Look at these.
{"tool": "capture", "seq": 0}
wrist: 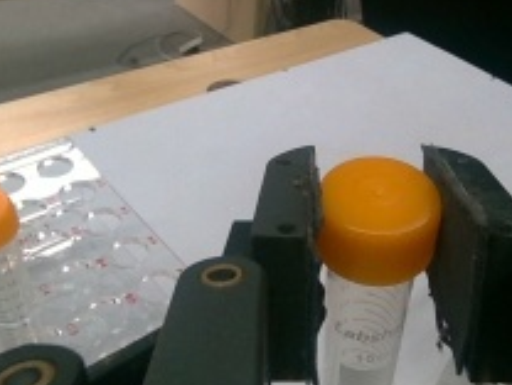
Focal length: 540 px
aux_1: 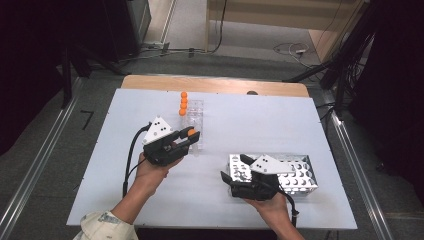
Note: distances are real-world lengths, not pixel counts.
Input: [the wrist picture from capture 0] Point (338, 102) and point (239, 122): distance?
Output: Roughly 10.0 cm.
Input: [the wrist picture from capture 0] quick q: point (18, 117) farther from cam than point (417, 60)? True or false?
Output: False.
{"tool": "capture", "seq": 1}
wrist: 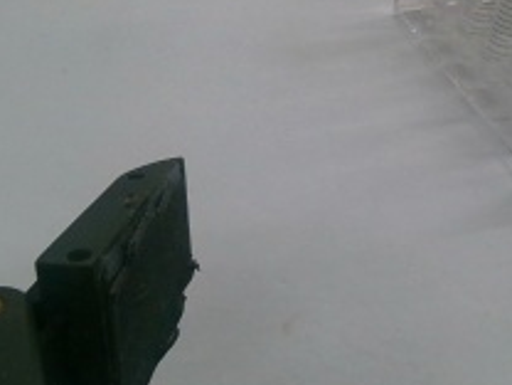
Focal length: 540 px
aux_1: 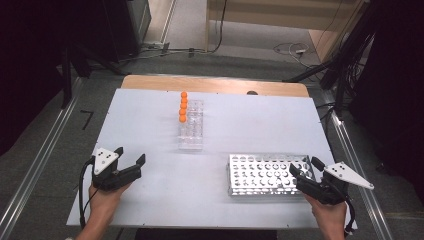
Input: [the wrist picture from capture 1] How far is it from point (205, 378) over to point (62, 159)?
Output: Roughly 11.9 cm.
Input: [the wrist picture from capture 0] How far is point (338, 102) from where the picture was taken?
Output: Roughly 49.1 cm.
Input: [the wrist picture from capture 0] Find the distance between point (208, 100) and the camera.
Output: Roughly 47.8 cm.
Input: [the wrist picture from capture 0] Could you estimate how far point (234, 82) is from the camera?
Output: Roughly 54.4 cm.
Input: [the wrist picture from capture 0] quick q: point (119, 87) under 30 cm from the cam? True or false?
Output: False.
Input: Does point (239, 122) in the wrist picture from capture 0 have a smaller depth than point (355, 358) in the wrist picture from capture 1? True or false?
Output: False.
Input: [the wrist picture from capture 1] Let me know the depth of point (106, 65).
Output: Roughly 28.6 cm.
